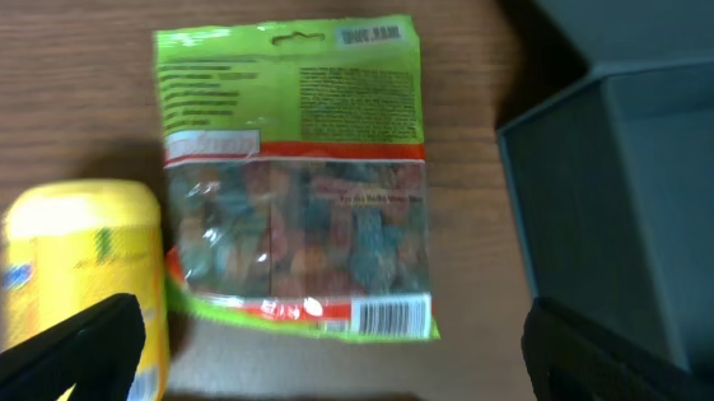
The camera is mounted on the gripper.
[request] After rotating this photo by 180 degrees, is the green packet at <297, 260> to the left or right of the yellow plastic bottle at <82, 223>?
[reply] Left
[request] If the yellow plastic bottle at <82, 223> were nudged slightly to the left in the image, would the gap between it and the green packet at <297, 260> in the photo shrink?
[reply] No
